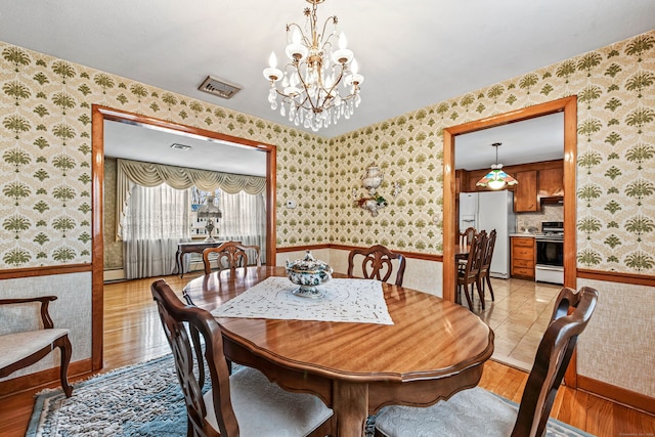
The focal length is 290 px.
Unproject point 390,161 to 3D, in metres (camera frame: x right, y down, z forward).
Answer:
(0.72, -0.66, 3.29)

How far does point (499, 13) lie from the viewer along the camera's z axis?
1.62m

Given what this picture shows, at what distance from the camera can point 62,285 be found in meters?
2.15

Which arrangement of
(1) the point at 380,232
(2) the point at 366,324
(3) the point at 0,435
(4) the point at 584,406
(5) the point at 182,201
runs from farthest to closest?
(5) the point at 182,201, (1) the point at 380,232, (4) the point at 584,406, (3) the point at 0,435, (2) the point at 366,324

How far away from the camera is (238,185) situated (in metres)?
6.73

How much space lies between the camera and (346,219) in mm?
3801

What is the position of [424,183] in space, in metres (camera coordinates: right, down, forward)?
(1.00, -0.36, 2.97)

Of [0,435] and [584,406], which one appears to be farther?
[584,406]

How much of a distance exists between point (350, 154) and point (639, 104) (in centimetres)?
256

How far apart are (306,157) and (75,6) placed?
8.13 feet

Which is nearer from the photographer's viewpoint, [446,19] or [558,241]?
[446,19]

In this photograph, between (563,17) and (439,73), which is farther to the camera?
(439,73)

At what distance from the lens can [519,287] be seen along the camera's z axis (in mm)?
4973

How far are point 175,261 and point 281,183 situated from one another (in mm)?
3751

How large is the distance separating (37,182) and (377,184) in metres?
2.99

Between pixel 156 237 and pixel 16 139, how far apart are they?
4.02 metres

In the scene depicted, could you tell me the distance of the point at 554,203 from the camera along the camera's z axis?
5.46 m

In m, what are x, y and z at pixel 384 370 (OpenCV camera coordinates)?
(0.17, 0.45, 0.84)

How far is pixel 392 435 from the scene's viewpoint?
1.00 metres

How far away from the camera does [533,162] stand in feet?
18.3

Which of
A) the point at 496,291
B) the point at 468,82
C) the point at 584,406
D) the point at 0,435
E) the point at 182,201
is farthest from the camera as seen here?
the point at 182,201

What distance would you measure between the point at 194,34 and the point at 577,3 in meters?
2.19

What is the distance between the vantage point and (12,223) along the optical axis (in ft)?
6.54
